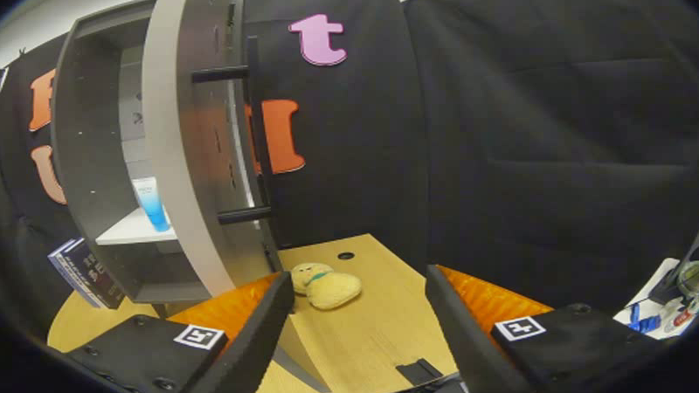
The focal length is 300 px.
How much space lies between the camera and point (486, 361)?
70 mm

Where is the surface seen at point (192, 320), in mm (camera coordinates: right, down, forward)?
(-61, 52, 94)

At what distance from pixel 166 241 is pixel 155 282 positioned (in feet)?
0.48

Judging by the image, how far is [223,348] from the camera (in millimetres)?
81

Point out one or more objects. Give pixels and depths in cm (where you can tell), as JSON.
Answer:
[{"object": "grey cabinet", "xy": [90, 157]}, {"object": "pale wooden table", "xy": [383, 341]}, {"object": "blue tube", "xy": [148, 203], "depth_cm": 45.5}, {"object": "dark bar handle", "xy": [257, 141]}, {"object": "soft yellow plush toy", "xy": [324, 285]}]

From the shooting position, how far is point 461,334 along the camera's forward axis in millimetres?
97

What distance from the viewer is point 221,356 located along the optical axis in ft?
0.25

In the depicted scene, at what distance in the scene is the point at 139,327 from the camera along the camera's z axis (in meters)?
0.07

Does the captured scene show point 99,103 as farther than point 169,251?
No

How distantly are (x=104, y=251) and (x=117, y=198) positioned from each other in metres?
0.18

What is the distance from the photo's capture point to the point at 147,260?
62.4cm

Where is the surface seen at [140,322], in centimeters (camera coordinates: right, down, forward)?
(-7.4, 4.9, 7.4)

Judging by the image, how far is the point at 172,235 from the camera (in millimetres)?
497

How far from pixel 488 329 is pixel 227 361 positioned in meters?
0.09

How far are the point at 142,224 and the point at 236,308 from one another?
0.60 meters

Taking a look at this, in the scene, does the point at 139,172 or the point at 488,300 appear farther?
the point at 139,172

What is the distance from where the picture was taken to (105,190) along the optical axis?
19.28 inches

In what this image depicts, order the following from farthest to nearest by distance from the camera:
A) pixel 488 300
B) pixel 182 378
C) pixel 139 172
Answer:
1. pixel 139 172
2. pixel 488 300
3. pixel 182 378
